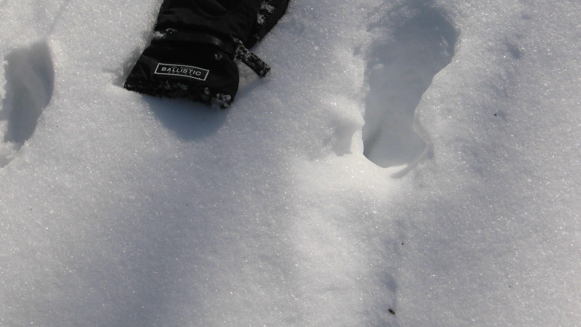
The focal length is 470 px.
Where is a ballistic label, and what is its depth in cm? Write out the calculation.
Position in the image: (182, 71)
Edges: (156, 68), (208, 74)
Span in the image = sqrt((208 - 156)**2 + (74 - 68)**2) = 52 px
Real span ~ 6.8 cm
Depth = focal length * real span / span in the image = 470 * 6.8 / 52 = 61.5 cm
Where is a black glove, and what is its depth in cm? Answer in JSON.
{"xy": [213, 19], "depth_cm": 63.8}
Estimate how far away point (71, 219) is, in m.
0.605
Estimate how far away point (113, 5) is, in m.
0.686
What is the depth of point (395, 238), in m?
0.578
